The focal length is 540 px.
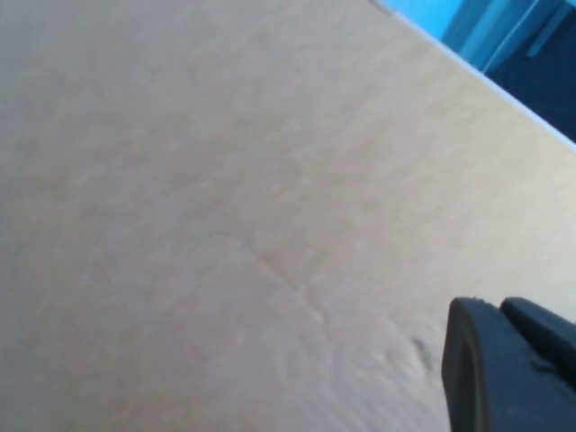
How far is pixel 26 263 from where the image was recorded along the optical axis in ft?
0.525

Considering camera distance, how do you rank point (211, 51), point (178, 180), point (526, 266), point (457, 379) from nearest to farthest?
point (457, 379), point (178, 180), point (526, 266), point (211, 51)

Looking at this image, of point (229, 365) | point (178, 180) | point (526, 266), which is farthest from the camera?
point (526, 266)

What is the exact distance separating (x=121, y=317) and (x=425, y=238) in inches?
4.44

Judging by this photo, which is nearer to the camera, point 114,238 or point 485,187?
point 114,238

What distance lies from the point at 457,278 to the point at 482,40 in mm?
1307

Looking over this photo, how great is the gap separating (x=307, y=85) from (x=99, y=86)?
85 millimetres

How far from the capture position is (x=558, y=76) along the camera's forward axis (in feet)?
4.425

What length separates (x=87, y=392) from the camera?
0.477 feet

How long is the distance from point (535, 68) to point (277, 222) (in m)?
1.389

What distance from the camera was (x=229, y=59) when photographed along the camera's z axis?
23.1 cm

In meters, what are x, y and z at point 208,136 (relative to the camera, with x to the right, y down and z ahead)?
(-0.028, -0.032, 0.205)

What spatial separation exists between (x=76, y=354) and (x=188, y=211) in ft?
0.189

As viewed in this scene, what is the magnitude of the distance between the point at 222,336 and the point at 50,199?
70mm

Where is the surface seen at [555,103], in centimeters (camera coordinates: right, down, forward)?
(65.8, -28.8, 132.5)

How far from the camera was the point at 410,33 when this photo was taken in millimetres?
278

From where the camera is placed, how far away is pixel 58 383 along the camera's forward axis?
0.145 metres

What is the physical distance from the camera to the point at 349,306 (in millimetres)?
180

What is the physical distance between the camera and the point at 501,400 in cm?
7.7

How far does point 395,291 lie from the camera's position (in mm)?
188

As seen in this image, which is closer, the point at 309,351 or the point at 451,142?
the point at 309,351

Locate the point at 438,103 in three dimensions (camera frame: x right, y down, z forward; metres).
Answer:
(0.072, -0.055, 0.253)

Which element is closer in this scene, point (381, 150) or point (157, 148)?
point (157, 148)
